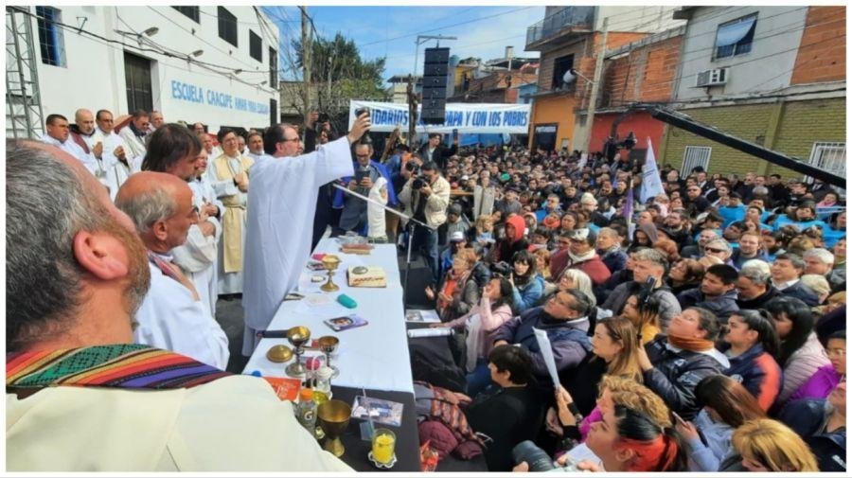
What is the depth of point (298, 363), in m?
1.944
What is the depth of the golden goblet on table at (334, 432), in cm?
154.2
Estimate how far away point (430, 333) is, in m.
3.723
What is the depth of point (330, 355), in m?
1.967
